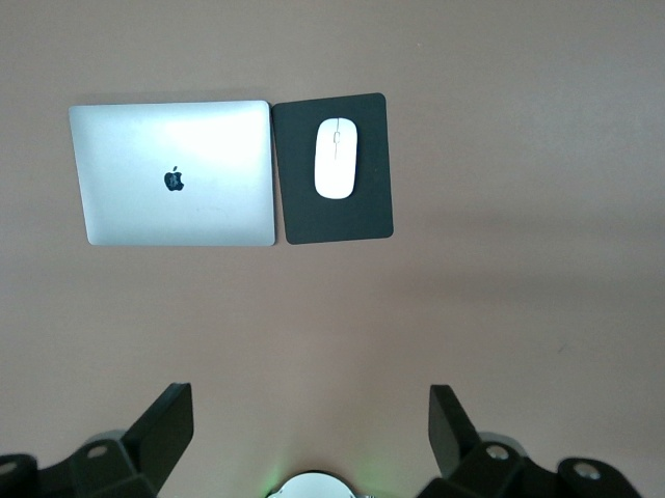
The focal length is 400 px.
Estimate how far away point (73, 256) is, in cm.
65.1
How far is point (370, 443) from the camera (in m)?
0.692
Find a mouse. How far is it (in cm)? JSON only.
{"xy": [338, 132], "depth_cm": 57.1}
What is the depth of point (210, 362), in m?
0.677
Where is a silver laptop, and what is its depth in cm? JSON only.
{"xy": [174, 173], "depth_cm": 60.3}
